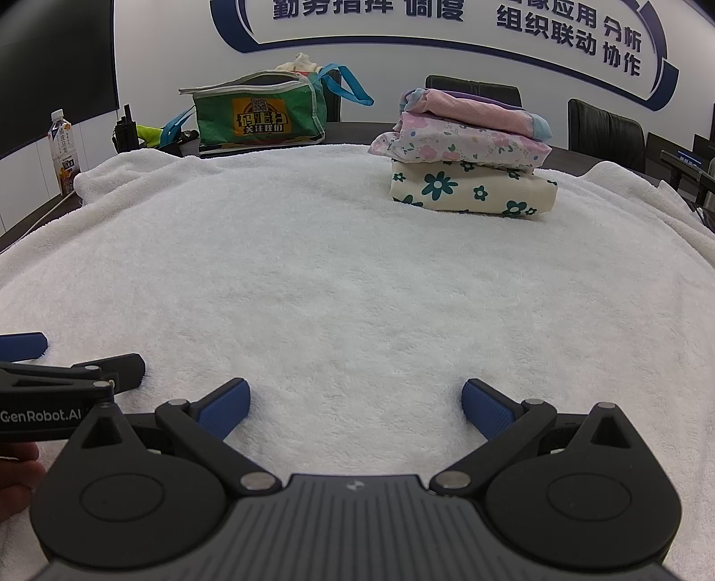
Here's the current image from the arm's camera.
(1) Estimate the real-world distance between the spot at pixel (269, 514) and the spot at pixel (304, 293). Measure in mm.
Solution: 178 mm
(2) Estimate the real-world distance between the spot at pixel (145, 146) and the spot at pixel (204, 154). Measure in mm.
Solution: 259 mm
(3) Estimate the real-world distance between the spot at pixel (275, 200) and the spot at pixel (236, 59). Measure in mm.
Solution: 2611 mm
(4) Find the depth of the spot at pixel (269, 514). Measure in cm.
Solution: 4.7 cm
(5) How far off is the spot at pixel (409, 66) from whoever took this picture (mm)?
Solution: 1991 mm
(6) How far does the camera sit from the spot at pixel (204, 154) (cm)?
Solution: 60.4 cm
